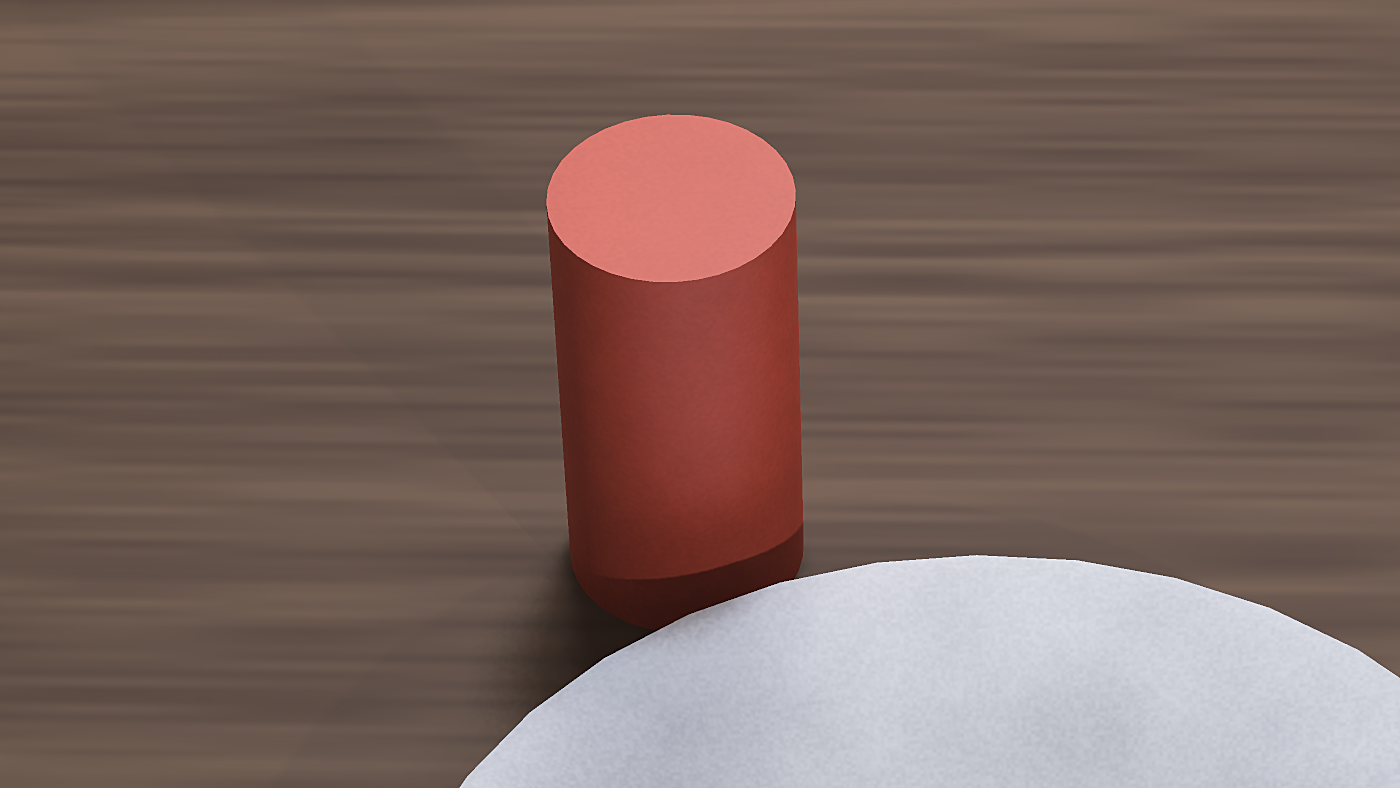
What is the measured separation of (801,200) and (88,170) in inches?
4.20

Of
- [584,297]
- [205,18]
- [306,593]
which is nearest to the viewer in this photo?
[584,297]

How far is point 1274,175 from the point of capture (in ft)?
2.508

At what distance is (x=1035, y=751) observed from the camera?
26.52 inches

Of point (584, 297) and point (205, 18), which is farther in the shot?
point (205, 18)

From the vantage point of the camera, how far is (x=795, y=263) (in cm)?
67.3

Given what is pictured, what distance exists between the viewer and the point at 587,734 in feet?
2.190

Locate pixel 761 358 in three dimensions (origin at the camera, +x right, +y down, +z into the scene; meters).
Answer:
(0.008, -0.005, 0.672)

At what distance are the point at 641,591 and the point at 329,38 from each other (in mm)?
134

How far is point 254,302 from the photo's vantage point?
75.1 cm

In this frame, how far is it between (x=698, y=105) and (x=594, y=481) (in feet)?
0.352

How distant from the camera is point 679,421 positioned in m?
0.674

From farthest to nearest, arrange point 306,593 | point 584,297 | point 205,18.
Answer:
point 205,18 → point 306,593 → point 584,297

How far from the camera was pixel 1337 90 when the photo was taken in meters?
0.778

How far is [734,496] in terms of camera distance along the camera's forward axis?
2.251 feet

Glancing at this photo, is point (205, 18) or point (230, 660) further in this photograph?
point (205, 18)

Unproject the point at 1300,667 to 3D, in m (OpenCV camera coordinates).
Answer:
(0.078, 0.035, 0.671)

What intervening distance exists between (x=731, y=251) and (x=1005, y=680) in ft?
0.224

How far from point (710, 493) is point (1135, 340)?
85mm

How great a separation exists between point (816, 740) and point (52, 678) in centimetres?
10.6

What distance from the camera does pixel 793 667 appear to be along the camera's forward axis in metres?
0.677

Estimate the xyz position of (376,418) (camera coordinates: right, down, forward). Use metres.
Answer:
(-0.046, 0.003, 0.734)
